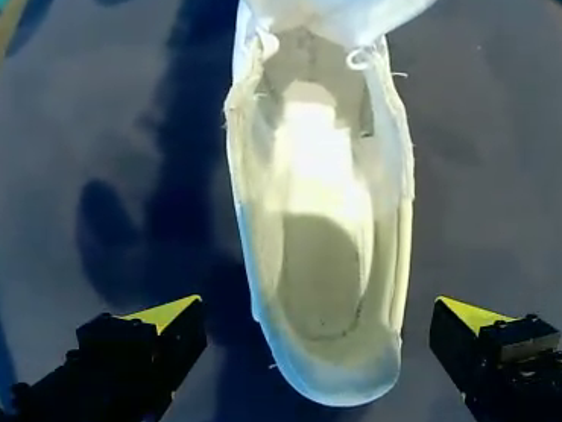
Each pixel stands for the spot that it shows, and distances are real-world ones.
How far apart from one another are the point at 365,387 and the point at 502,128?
22.6cm

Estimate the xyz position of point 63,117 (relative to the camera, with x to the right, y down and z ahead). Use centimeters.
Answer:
(-20.8, -8.1, 24.0)

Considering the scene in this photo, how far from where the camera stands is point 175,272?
22.3 cm

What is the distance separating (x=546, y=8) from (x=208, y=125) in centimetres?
37.8

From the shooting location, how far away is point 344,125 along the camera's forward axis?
20.0cm

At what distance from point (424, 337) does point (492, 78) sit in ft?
0.723

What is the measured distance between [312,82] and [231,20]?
110mm

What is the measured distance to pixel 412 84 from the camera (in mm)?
216

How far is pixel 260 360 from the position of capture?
21.4 cm

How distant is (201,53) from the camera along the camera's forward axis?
23.1 cm

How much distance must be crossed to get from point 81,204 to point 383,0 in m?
0.259

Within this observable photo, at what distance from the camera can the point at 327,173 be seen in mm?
205

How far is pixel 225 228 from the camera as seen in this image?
22.1 cm

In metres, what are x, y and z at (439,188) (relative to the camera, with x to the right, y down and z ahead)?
(0.114, -0.015, 0.210)

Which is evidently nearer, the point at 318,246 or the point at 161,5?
the point at 318,246

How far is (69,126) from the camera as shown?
0.239m

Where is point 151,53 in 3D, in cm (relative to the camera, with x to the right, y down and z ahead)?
(-11.6, -13.1, 23.6)

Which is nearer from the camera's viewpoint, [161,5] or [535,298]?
[535,298]

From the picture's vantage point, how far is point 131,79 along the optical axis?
23.6 cm

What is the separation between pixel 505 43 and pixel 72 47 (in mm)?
426

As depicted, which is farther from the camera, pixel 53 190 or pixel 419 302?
pixel 53 190
